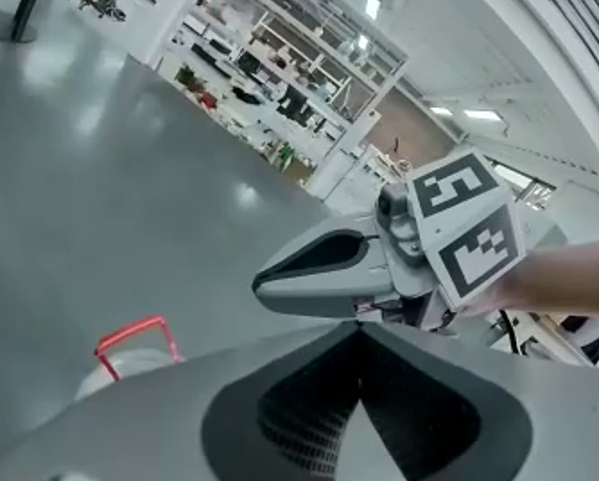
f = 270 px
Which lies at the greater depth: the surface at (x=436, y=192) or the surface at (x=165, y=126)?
surface at (x=165, y=126)
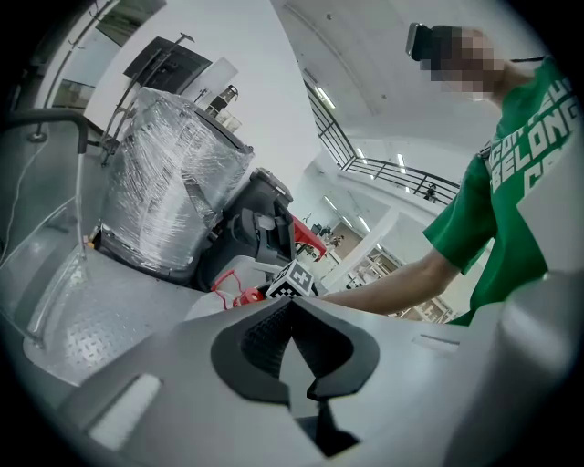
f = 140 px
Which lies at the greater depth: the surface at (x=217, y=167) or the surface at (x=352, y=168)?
surface at (x=352, y=168)
